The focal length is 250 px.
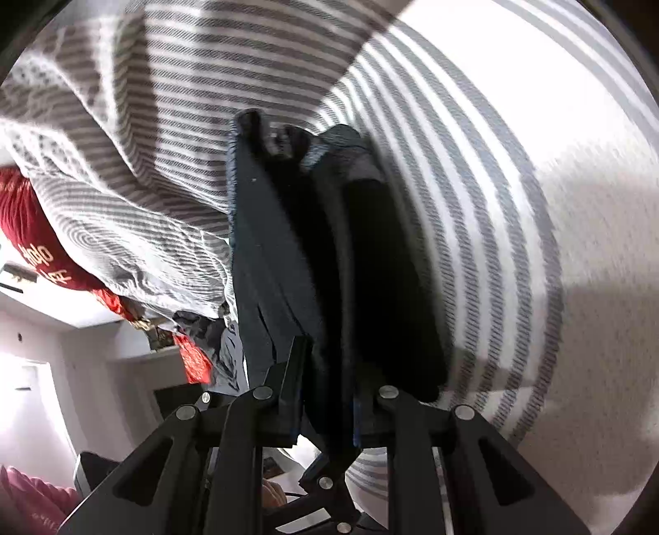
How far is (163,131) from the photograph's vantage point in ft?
0.581

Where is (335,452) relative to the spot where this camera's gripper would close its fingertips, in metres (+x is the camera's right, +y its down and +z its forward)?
(0.003, 0.040, -0.038)

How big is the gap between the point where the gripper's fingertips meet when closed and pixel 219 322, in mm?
969

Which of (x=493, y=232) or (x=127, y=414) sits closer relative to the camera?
(x=493, y=232)

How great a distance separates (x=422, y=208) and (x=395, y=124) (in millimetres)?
59

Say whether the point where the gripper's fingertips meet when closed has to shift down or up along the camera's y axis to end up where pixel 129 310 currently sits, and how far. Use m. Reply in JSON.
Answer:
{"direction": "down", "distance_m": 0.140}

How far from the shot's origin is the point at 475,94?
81mm

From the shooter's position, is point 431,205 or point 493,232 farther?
point 431,205

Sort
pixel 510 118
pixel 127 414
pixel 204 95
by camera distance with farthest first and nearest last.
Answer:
pixel 127 414 → pixel 204 95 → pixel 510 118

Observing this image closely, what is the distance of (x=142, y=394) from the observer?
3156mm

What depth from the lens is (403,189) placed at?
138 millimetres

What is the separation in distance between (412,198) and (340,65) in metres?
0.138

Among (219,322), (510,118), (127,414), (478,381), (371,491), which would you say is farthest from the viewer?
(127,414)

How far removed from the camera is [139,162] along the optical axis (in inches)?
8.07

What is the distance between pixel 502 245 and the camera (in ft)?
0.282

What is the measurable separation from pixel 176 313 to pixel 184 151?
0.881m

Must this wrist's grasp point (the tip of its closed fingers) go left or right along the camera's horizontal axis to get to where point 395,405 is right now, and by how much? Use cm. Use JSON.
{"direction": "right", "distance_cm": 2.1}

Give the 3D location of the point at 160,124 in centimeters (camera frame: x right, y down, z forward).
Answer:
(-15.4, -14.2, 16.7)

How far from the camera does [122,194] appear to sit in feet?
0.726

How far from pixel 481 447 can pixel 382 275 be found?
0.087 m

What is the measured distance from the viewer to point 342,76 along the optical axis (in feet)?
0.552

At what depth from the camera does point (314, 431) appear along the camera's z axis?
9.5 cm

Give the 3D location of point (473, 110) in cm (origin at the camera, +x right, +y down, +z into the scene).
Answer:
(7.0, -7.9, 8.5)

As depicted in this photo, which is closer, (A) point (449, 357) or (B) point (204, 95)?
(A) point (449, 357)

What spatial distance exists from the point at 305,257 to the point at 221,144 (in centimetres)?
18.7

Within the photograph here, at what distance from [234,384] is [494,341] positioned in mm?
1003

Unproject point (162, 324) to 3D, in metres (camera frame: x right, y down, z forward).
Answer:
(-1.057, 0.310, 1.381)
